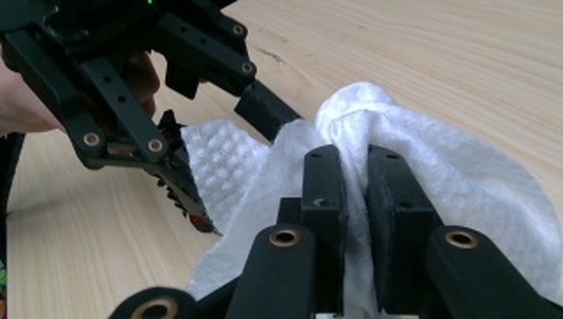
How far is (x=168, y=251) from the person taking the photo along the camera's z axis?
242 mm

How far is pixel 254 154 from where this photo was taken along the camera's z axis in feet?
0.398

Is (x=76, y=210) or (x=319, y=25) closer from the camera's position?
(x=76, y=210)

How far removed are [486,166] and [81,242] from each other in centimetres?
26.1

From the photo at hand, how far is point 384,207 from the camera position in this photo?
3.01 inches

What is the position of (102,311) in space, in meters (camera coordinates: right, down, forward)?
(-0.100, 0.085, 0.226)

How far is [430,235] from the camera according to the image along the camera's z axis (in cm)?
6.7

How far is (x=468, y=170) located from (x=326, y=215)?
0.064 metres

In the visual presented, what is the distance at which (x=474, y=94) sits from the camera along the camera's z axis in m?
0.249

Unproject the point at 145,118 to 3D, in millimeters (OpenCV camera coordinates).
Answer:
(-54, -16, 158)

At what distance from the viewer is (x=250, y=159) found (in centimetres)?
12.0

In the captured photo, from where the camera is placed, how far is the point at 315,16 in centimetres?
41.1

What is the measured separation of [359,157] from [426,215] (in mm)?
36

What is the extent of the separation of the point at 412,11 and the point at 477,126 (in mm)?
174

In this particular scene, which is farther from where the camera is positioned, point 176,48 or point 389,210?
point 176,48

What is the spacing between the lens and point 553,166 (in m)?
0.191

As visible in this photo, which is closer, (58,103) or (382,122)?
(382,122)
